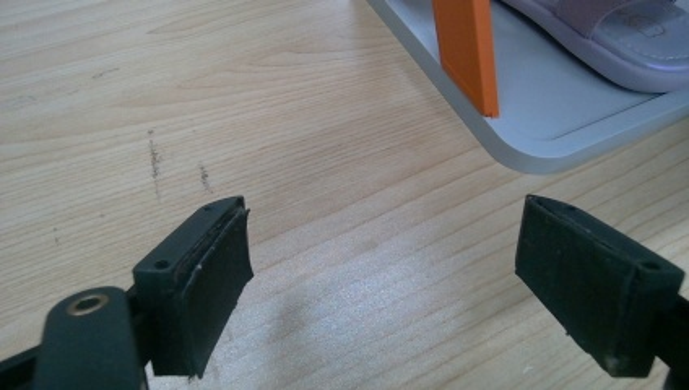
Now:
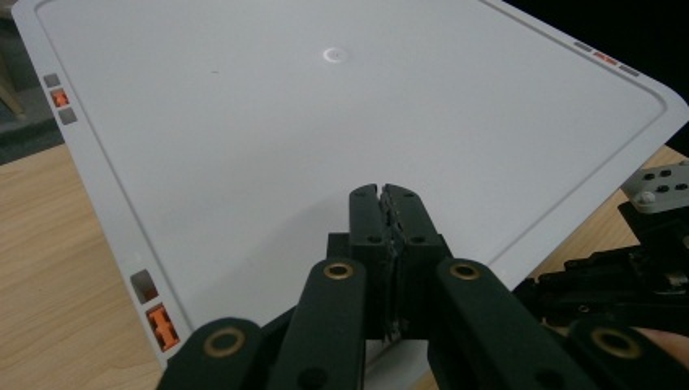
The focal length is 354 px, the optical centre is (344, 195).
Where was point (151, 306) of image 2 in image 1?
moved
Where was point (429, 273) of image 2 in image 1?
on the gripper
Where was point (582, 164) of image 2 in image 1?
out of view
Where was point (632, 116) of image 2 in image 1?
out of view
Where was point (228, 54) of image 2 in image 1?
out of view
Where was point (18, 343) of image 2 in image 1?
[193, 22]
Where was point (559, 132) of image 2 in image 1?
out of view
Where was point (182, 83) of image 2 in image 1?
out of view
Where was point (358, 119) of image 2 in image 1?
out of view
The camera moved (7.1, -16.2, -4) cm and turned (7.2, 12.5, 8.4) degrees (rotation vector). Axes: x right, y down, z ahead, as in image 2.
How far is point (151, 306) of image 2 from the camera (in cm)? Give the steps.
In image 1: it moved, so can't triangulate
Depth by eye ≈ 9.3 cm
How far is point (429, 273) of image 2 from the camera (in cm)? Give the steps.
In image 1: it moves with the camera, so can't triangulate
Depth by eye ≈ 7.3 cm
